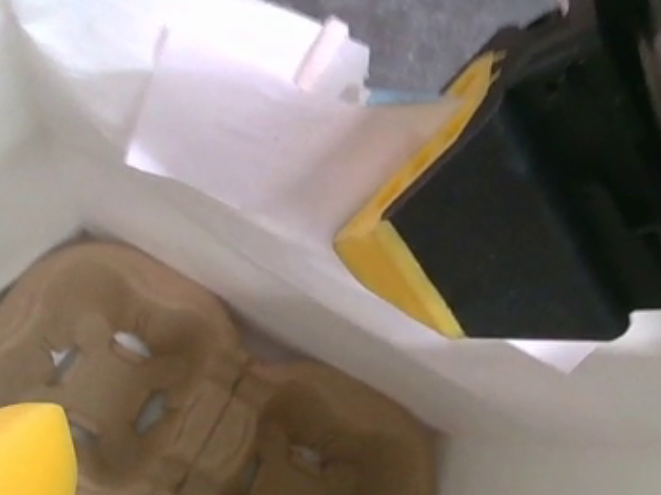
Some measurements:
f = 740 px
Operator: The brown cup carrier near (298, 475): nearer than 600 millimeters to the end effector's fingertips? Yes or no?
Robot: yes
